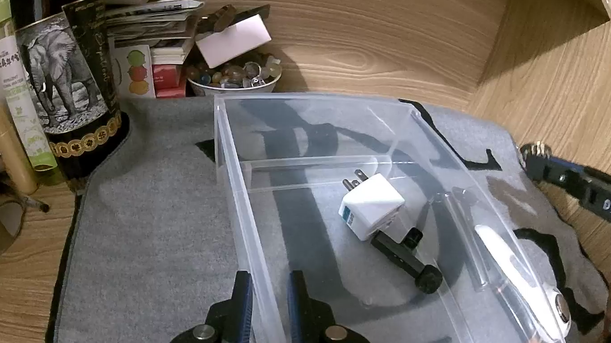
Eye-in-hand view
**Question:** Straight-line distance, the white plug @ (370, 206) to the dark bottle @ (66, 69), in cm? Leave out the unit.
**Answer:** 22.3

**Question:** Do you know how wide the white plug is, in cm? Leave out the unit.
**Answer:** 4.3

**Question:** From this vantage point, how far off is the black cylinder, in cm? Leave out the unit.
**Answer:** 17.3

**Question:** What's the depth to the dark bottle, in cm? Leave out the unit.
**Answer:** 12.1

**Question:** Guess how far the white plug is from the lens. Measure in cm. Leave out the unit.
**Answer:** 17.7

